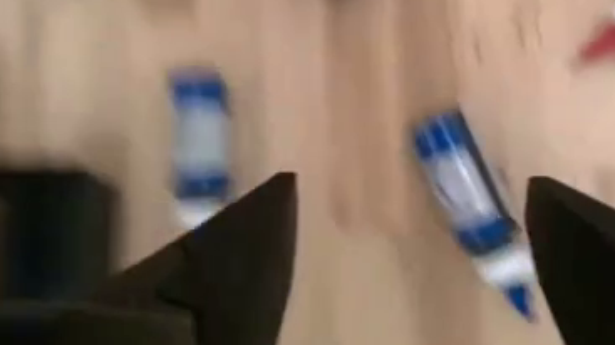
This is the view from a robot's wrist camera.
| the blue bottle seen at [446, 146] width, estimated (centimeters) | 2.8 |
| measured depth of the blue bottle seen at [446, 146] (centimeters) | 29.0 |
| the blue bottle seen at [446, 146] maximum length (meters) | 0.125 |
